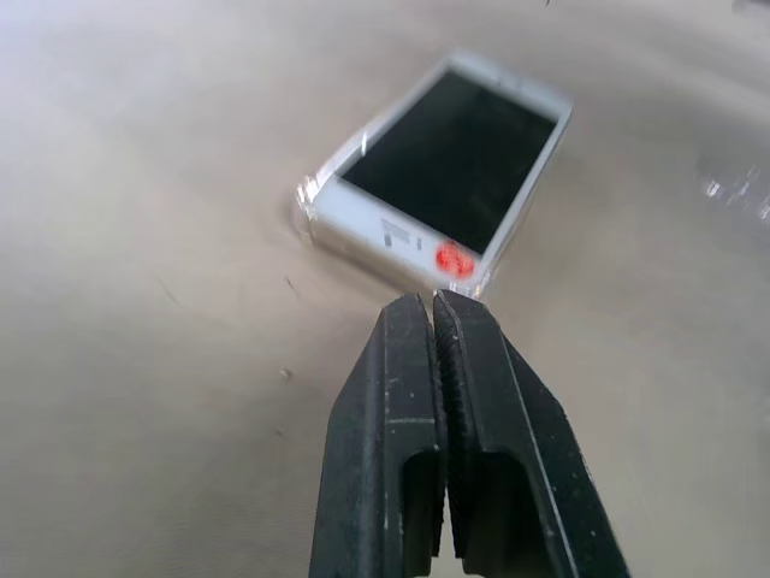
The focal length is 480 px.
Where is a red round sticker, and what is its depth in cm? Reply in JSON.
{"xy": [452, 261], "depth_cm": 12.7}
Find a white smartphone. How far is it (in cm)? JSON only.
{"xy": [424, 198], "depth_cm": 14.0}
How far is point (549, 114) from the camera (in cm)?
18.2
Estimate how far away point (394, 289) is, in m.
0.123
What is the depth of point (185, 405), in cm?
9.0
